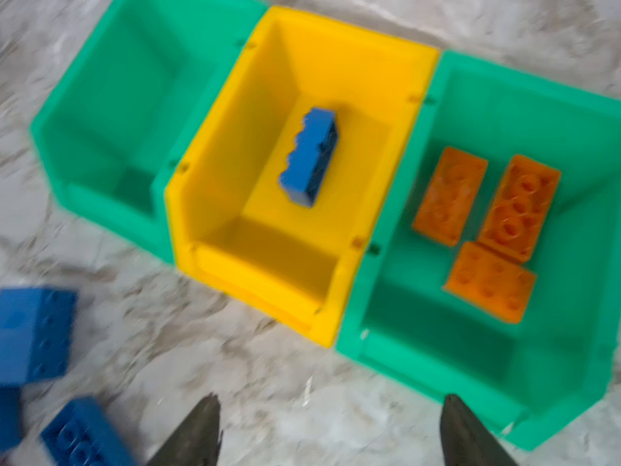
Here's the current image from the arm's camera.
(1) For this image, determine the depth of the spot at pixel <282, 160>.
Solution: 0.288 m or so.
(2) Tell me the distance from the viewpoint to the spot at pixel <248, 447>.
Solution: The camera is 0.245 m from the spot at pixel <248, 447>.
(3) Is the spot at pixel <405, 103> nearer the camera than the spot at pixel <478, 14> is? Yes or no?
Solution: yes
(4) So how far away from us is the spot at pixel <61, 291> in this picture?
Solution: Approximately 0.284 m.
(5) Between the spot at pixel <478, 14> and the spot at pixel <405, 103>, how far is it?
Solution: They're about 0.169 m apart.
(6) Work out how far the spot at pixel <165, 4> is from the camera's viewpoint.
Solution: 0.275 m or so.
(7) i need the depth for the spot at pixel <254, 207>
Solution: 0.282 m.
